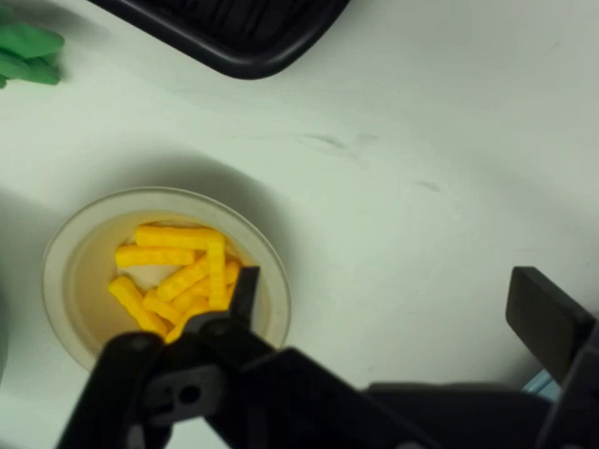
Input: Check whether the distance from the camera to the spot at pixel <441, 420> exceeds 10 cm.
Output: no
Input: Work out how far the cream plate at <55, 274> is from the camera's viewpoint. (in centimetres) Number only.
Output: 29.4
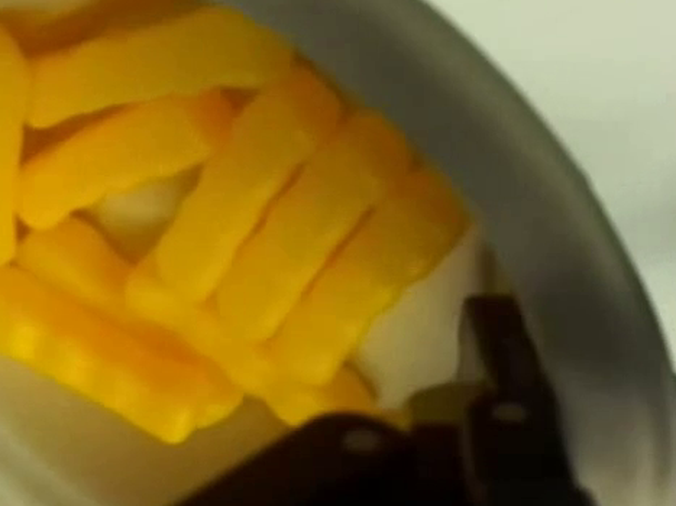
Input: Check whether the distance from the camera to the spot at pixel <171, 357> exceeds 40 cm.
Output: no
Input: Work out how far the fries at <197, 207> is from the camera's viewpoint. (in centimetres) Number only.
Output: 16.6
